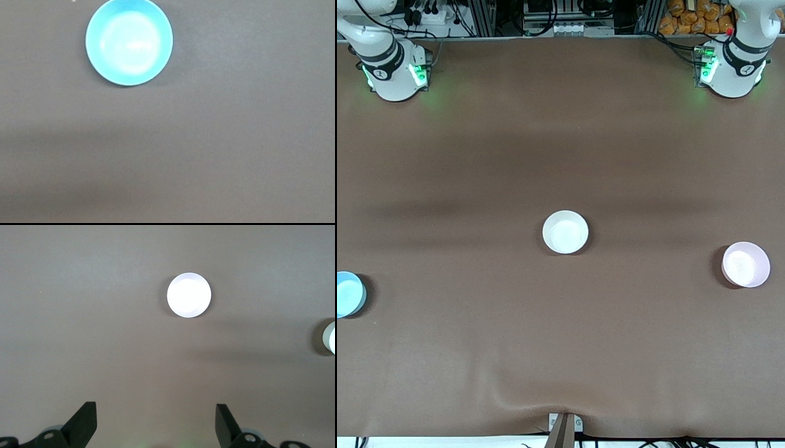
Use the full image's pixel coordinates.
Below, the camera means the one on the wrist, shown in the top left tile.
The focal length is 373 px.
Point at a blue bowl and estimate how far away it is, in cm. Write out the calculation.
Pixel: (130, 41)
Opposite edges: (97, 72), (161, 8)
Span in the image = √((161 − 97)² + (72 − 8)²) = 91 px
Actual span ≈ 12.7 cm
Depth = focal length × actual span ÷ span in the image = 373 × 12.7 ÷ 91 = 52.1 cm
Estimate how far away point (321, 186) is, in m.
0.585
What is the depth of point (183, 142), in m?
0.580
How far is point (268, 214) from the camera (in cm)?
59.8
